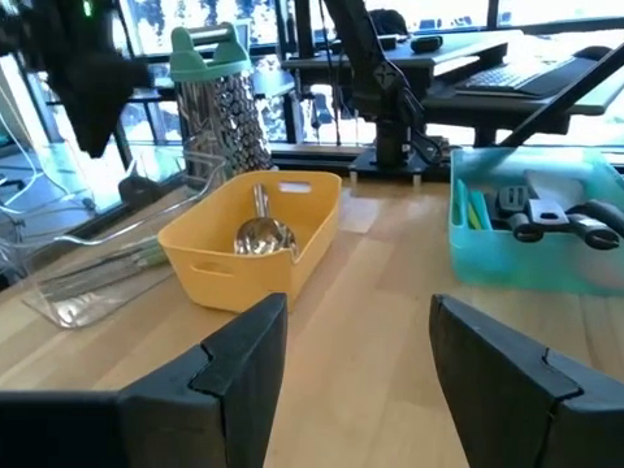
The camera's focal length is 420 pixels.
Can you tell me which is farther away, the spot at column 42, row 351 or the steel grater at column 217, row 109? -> The steel grater at column 217, row 109
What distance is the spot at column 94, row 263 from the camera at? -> 54.1 centimeters
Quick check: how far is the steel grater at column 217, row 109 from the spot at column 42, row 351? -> 38.5 centimeters
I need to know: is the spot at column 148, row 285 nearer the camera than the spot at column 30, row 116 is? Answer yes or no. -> Yes
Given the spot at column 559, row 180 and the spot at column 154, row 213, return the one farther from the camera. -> The spot at column 154, row 213
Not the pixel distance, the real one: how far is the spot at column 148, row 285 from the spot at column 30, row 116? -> 482.1 centimeters
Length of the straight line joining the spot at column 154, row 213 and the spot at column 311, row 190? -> 28.2 centimeters
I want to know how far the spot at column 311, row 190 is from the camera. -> 54.6 centimeters
